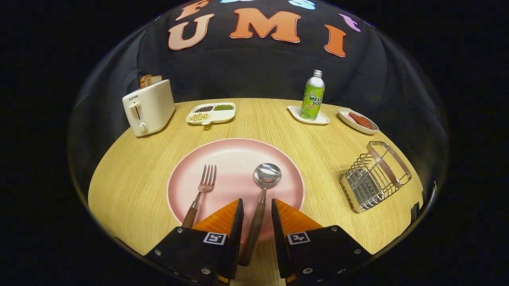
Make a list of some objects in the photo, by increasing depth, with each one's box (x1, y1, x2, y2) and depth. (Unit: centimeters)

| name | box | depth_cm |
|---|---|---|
| metal fork | [182, 165, 217, 228] | 18.6 |
| metal spoon | [239, 163, 282, 266] | 19.2 |
| pink plate | [167, 138, 305, 243] | 23.4 |
| green soda bottle | [300, 70, 325, 120] | 32.3 |
| white divided dish | [186, 102, 236, 125] | 36.4 |
| white divided dish | [287, 106, 330, 125] | 41.0 |
| white divided dish | [339, 108, 379, 135] | 46.3 |

